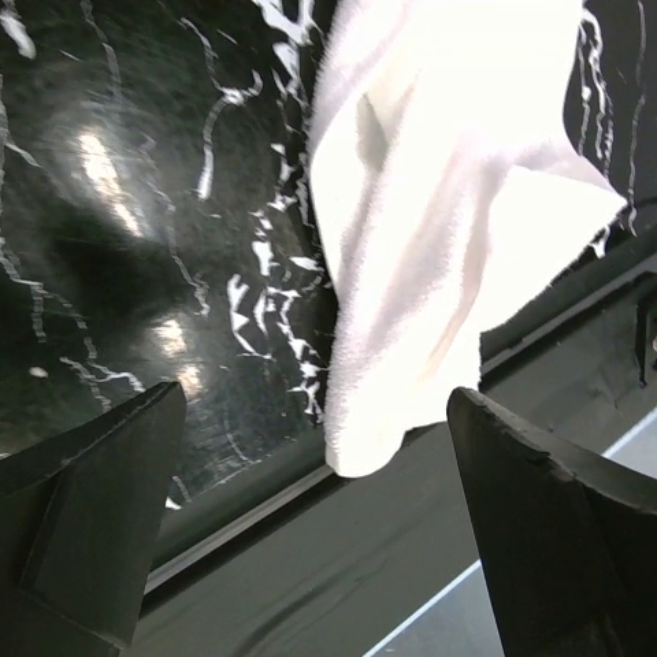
Does the white towel seen at <430, 207> sit on the left-hand side of the gripper in this picture?
(a) No
(b) Yes
a
Along the direction of approach, how far does the white towel seen at <430, 207> lie ahead of the tips?
(a) 8 in
(b) 4 in
b
